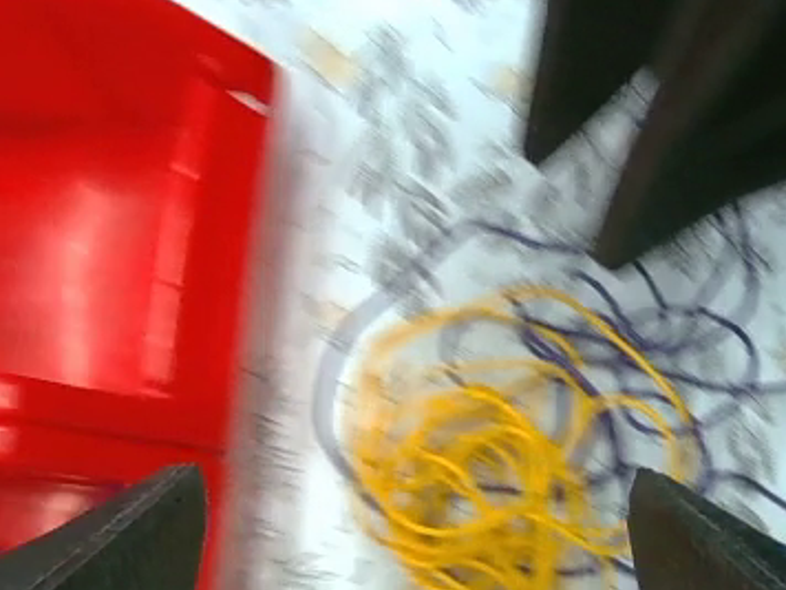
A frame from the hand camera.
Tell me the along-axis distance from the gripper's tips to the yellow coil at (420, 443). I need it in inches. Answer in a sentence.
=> Along the tool axis, the yellow coil sits beyond the tool tip by 3.0 in.
